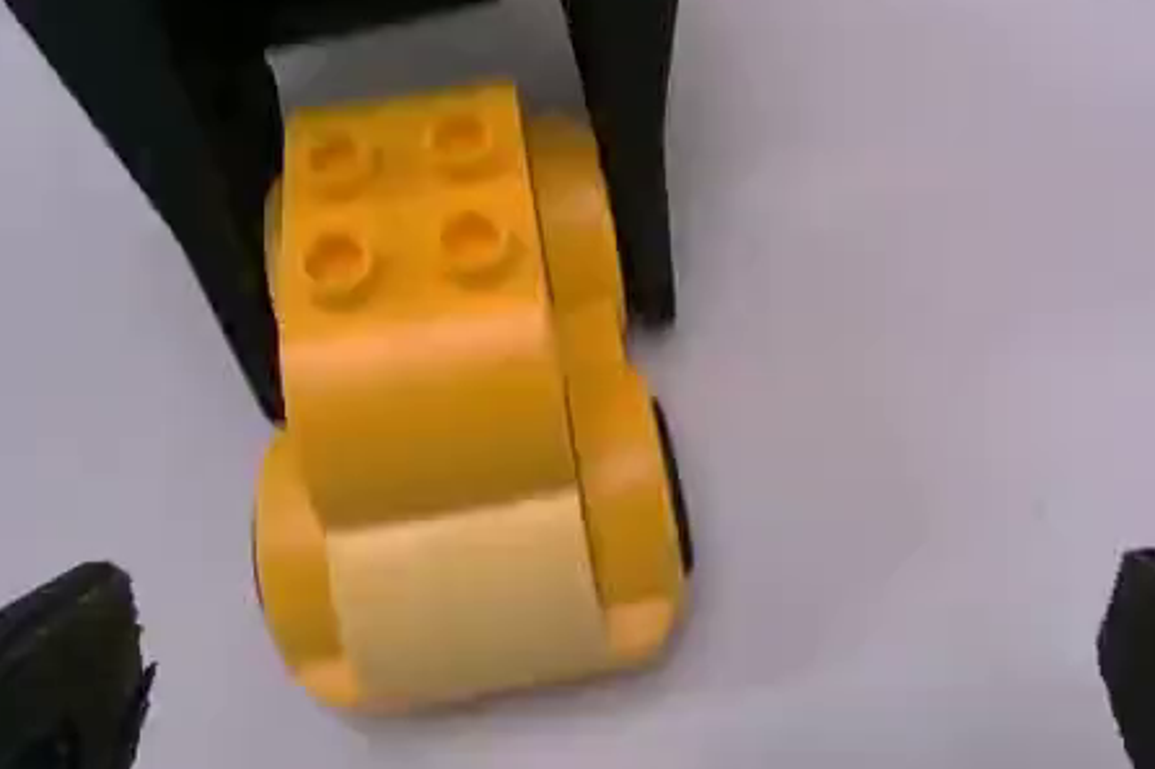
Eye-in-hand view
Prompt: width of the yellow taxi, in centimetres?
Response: 4.8 centimeters

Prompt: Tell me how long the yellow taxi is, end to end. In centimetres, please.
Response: 8.4 centimeters

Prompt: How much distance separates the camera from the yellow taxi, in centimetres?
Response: 12.3 centimeters

